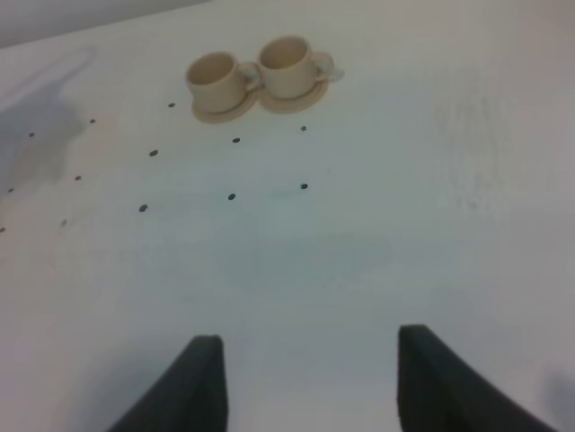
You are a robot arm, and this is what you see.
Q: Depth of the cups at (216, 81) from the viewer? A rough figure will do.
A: 47 centimeters
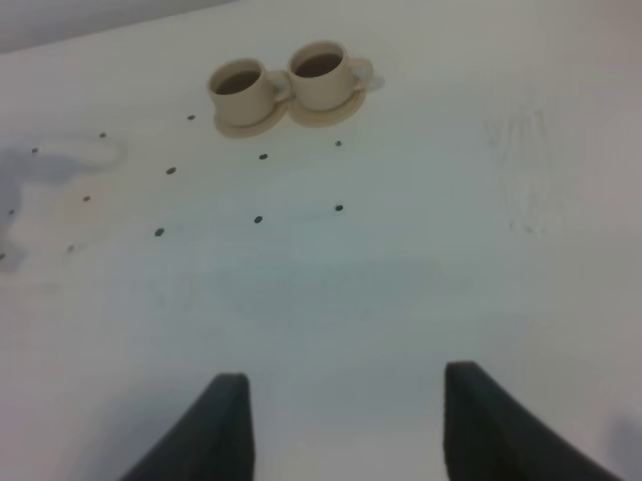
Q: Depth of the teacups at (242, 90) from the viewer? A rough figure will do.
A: 56 centimeters
